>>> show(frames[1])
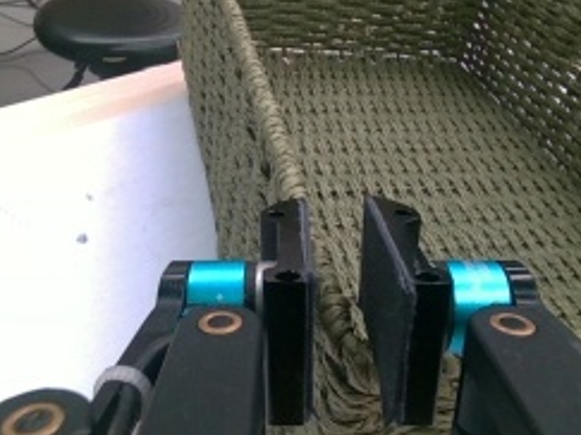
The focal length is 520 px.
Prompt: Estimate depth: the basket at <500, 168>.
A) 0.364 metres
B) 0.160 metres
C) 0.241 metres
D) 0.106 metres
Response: A)

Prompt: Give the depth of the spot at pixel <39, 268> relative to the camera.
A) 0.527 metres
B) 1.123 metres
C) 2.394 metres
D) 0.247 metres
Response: D)

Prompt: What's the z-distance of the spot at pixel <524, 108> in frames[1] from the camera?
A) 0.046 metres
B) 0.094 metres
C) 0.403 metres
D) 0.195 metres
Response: C)

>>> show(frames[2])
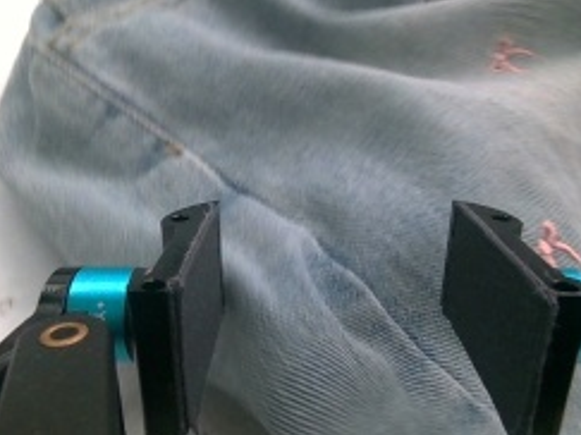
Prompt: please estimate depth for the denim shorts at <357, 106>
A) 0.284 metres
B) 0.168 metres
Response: B)

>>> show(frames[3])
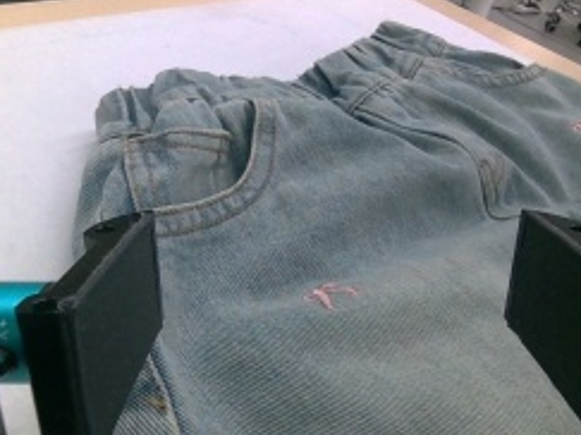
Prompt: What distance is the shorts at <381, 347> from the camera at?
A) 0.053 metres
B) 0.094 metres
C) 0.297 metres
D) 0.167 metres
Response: D)

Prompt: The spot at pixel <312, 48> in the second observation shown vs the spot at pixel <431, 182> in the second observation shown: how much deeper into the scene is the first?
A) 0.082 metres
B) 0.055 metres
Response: B)

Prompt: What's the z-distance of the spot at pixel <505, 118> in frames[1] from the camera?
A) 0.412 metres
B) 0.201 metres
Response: A)

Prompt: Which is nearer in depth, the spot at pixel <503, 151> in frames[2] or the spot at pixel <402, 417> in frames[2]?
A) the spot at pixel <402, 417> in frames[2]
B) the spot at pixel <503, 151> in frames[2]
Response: A)

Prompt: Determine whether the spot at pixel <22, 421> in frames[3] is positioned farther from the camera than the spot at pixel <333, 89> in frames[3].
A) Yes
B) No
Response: B)

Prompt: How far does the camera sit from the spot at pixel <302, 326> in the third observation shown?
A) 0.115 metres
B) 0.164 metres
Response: B)

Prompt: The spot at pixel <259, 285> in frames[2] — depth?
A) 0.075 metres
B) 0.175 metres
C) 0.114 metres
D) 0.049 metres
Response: C)

